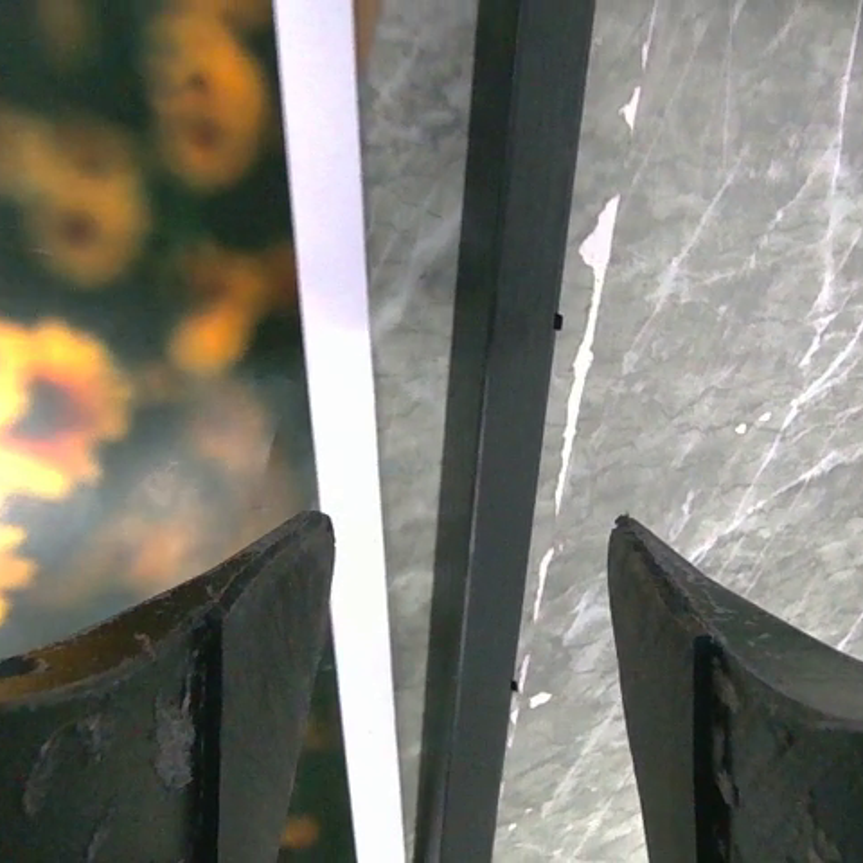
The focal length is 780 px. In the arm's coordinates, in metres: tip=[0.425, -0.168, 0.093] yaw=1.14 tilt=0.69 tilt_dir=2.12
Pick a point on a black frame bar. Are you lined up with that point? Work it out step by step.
Black frame bar: pixel (531, 94)
Where the gripper would land, going straight down: (363, 417)
Offset right in the image ≈ 0.038 m
Offset up in the image ≈ 0.082 m
Image right, in the arm's axes = (cos(yaw), sin(yaw)) = (cos(1.14), sin(1.14)) = (0.418, 0.909)
Image up, in the arm's axes = (-sin(yaw), cos(yaw)) = (-0.909, 0.418)
Move = offset right × image right + offset up × image up = 0.038 × (0.418, 0.909) + 0.082 × (-0.909, 0.418) = (-0.059, 0.069) m
Goal = tip + move = (0.425, -0.168) + (-0.059, 0.069) = (0.366, -0.099) m
Length of the move = √((-0.059)² + 0.069²) = 0.091 m
Lined up (within 0.02 m)? 0.091 ≥ 0.02, so no
